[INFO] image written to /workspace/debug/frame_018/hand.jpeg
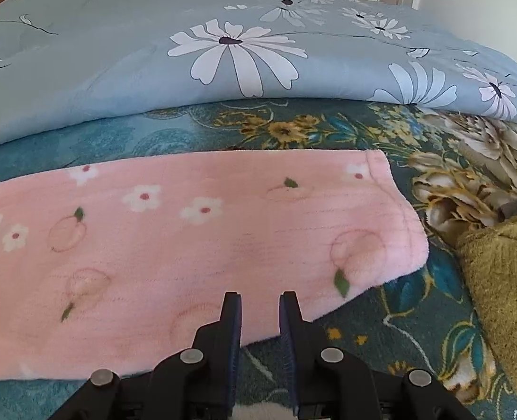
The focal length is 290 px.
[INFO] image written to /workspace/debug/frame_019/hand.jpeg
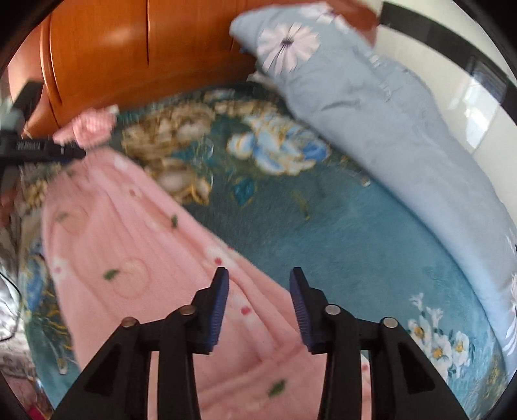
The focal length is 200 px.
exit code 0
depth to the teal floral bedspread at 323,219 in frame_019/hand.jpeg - 25.7 cm.
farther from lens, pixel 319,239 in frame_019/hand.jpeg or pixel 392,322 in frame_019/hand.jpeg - Pixel 319,239 in frame_019/hand.jpeg.
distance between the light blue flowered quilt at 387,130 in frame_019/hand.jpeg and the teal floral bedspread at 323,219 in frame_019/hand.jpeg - 30.6 cm.
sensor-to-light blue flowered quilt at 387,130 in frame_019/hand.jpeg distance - 34.2 cm.
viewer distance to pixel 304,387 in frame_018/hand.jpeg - 6.9 cm.
